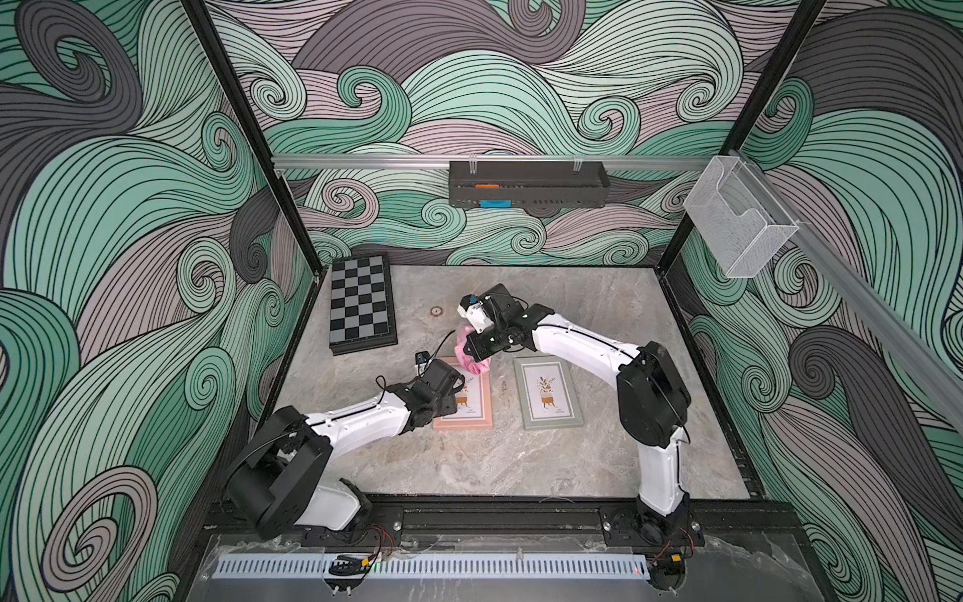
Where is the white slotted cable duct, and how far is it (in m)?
(307, 565), 0.711 m
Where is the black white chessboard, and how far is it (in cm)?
(362, 312), 106.7 cm
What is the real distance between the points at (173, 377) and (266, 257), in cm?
40.1
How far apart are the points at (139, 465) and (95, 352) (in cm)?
21.3
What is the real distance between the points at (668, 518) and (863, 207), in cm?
64.2
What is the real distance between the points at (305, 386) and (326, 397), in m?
0.070
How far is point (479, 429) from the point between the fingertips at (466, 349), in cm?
19.4
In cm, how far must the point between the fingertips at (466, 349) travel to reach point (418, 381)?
21.9
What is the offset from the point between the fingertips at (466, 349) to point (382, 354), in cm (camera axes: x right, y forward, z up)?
-23.6, 11.2, -3.0
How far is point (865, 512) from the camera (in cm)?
63.5
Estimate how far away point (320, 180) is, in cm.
103.1
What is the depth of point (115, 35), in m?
0.572
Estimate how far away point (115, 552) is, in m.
0.570
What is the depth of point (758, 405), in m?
0.870
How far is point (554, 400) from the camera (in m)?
0.921
